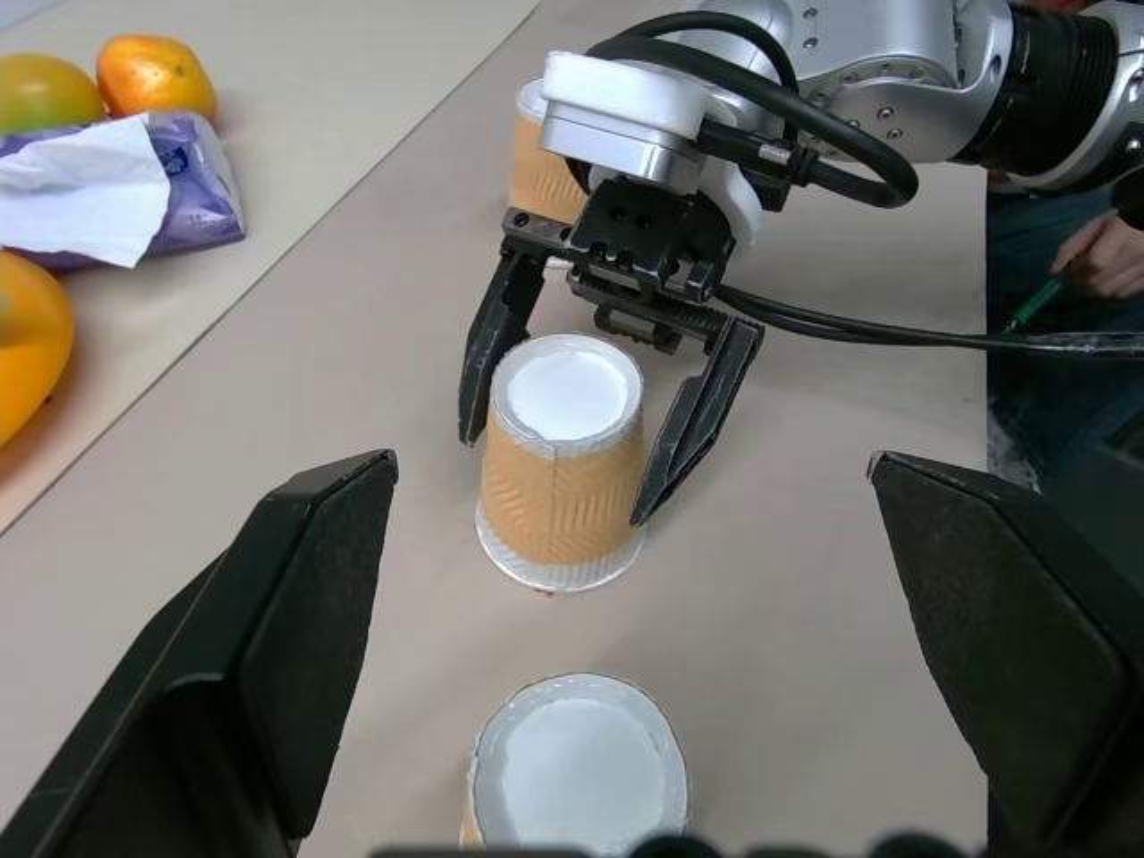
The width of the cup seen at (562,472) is 56 millimetres.
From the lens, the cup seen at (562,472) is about 235 millimetres away.
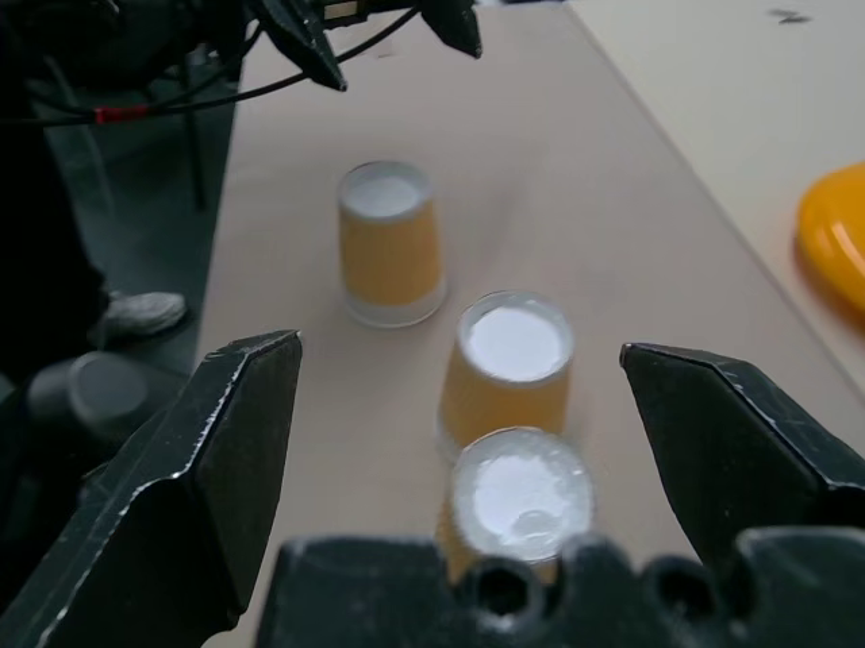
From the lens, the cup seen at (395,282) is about 311 millimetres away.
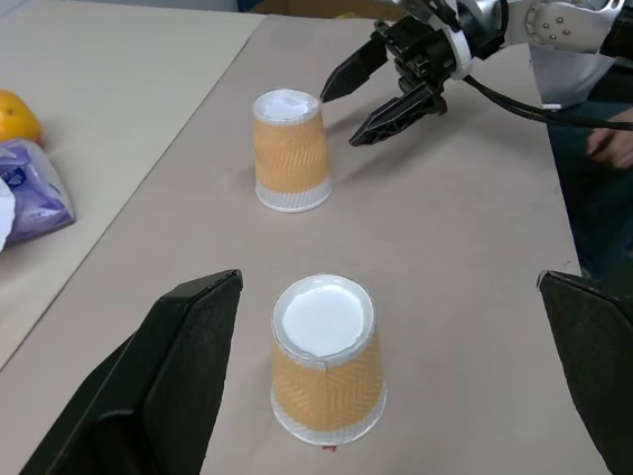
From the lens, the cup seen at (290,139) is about 348 millimetres away.
